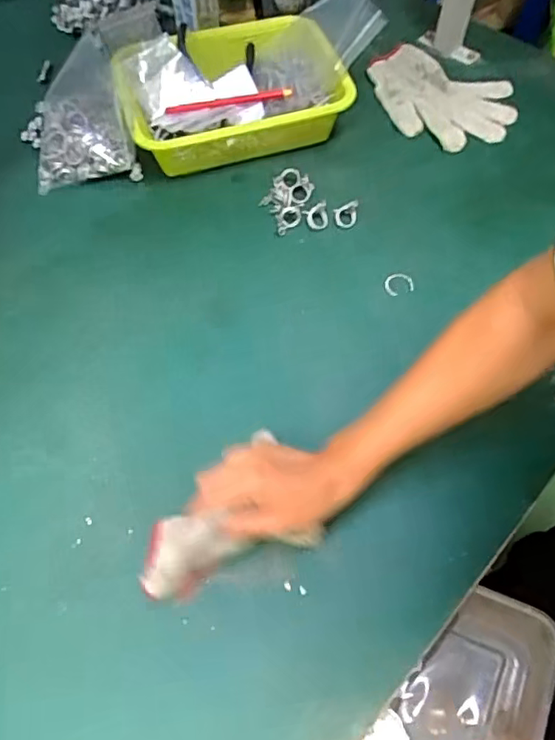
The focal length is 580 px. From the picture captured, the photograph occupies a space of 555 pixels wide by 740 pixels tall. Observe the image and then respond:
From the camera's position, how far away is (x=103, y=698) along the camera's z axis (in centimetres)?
45.0

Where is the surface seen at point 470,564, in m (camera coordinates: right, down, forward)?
(0.165, 0.167, 0.501)

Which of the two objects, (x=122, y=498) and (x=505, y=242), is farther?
(x=505, y=242)

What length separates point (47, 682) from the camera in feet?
1.490

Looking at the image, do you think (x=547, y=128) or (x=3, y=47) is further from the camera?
(x=3, y=47)

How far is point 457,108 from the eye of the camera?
773mm

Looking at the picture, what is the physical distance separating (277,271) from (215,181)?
0.530ft

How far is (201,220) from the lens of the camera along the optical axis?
695 millimetres

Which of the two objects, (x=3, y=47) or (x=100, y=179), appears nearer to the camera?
(x=100, y=179)

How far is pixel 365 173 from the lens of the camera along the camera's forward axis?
72.2 centimetres

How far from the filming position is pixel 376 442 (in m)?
0.452

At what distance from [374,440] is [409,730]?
0.264m

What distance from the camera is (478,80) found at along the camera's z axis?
0.804 metres

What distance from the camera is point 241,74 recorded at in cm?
73.4

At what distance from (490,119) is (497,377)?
47.9 centimetres

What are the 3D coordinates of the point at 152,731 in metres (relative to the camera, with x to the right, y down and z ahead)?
(-0.094, 0.272, 0.440)

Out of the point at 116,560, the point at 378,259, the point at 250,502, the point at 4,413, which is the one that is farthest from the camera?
the point at 378,259

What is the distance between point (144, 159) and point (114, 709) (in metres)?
0.583

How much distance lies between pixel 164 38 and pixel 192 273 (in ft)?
1.038

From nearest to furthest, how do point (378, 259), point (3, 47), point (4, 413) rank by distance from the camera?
point (4, 413)
point (378, 259)
point (3, 47)

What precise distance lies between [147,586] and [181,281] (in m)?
0.331

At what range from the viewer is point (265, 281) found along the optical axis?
0.647 metres

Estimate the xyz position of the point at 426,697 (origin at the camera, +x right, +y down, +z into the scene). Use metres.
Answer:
(0.132, 0.289, 0.516)
